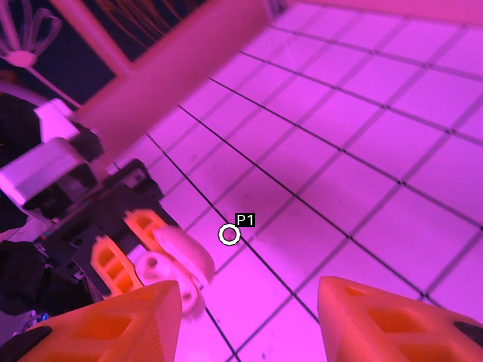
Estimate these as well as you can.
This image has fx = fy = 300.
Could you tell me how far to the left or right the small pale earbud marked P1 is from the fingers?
22 millimetres left
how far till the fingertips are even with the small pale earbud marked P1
Roughly 302 millimetres
